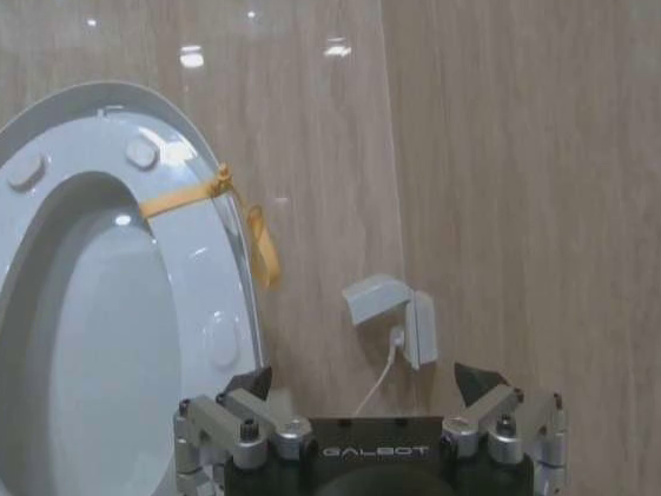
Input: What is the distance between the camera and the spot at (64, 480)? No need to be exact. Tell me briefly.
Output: Close to 43 centimetres.
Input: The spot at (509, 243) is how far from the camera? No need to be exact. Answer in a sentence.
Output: That's 42 centimetres.
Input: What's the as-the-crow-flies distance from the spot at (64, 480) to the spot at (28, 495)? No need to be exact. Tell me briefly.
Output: Just about 3 centimetres.
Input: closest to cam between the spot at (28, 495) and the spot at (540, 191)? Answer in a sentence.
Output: The spot at (540, 191) is in front.
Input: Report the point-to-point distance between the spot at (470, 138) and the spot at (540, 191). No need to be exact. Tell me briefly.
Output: About 15 centimetres apart.
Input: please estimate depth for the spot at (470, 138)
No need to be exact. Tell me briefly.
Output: Roughly 49 centimetres.
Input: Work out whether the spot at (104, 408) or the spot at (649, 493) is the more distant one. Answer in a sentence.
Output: The spot at (104, 408) is farther.
